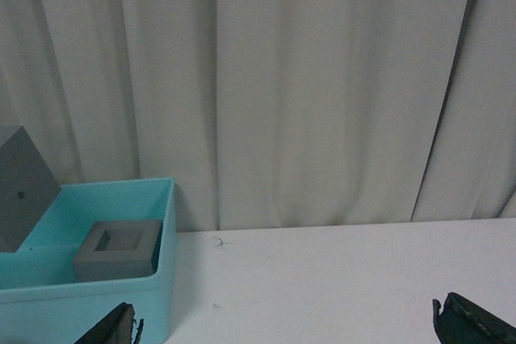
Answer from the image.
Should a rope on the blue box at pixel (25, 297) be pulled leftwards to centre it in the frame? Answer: no
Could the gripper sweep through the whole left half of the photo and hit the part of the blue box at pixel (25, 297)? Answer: yes
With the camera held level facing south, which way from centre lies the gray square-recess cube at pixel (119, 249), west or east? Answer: east
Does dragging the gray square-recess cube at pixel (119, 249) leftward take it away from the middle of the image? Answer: yes
